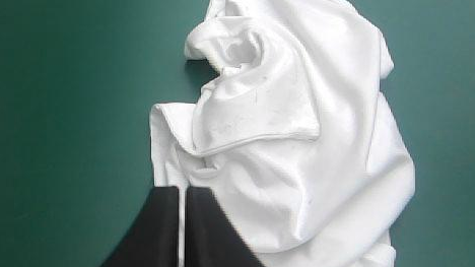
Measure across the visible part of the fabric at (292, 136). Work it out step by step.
Real size ≈ 22.1 cm
Edges: (151, 137), (400, 136)
Apparent size = sqrt((400 - 151)^2 + (137 - 136)^2) = 249 px
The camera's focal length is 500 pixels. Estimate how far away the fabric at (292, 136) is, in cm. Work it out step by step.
Distance = focal length * real size / apparent size = 500 * 22.1 / 249 = 44.4 cm
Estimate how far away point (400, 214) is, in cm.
42.7
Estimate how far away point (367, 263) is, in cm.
38.5
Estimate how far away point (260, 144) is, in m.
0.42
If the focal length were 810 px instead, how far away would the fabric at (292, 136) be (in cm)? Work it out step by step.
Distance = focal length * real size / apparent size = 810 * 22.1 / 249 = 71.9 cm
